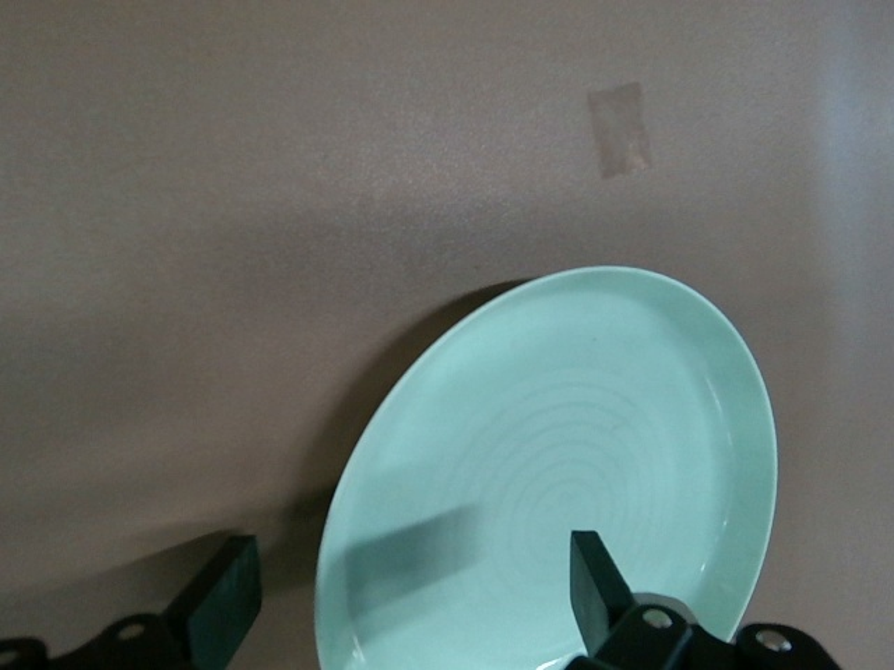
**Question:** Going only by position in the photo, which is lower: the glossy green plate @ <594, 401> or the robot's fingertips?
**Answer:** The robot's fingertips.

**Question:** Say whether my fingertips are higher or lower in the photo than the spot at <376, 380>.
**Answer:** Lower.

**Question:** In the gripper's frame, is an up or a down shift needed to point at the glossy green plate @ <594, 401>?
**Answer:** up

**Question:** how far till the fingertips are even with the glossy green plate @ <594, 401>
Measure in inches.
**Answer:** 1.3

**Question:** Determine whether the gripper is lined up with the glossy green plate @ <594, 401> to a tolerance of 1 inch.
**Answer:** No.

